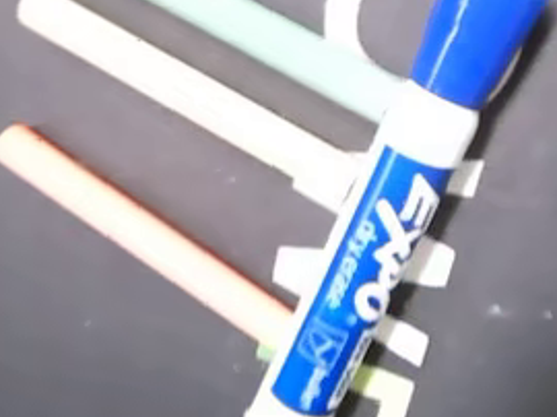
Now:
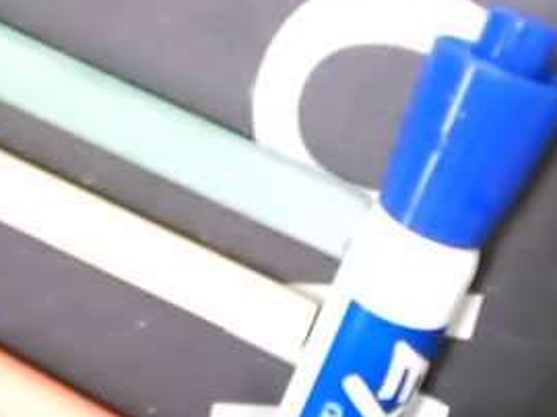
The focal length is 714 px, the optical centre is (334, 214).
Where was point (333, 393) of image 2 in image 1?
[368, 214]
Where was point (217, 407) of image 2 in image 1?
[282, 250]
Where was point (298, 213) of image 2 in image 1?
[352, 89]
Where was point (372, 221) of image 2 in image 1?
[404, 88]
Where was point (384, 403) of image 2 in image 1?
[404, 223]
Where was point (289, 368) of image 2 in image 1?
[336, 216]
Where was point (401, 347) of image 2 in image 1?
[418, 179]
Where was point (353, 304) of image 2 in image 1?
[387, 148]
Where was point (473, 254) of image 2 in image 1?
[474, 114]
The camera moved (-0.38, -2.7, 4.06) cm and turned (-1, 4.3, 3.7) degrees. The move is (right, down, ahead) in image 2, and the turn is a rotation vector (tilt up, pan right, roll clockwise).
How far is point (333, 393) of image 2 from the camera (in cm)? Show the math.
In image 1: (368, 214)
Lens distortion: small
Corrected for the turn = (368, 214) rotated by (1, -4.3, -3.7) degrees = (314, 201)
Disparity in y = 201 − 393 = -192 px
Pixels from centre = 201 − 214 = -13 px
Depth = (focal length × move down − pixels from centre × move ahead) ÷ disparity = (714 × (-2.7) − (-13) × 4.06) ÷ (-192) = (-1927.8 − (-52.78)) ÷ (-192) = -1875.02 ÷ (-192) = 9.8 cm
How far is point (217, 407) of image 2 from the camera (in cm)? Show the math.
In image 1: (282, 250)
Lens distortion: small
Corrected for the turn = (282, 250) rotated by (1, -4.3, -3.7) degrees = (230, 243)
Disparity in y = 243 − 407 = -164 px
Pixels from centre = 243 − 214 = 29 px
Depth = (focal length × move down − pixels from centre × move ahead) ÷ disparity = (714 × (-2.7) − 29 × 4.06) ÷ (-164) = (-1927.8 − 117.74) ÷ (-164) = -2045.54 ÷ (-164) = 12.5 cm
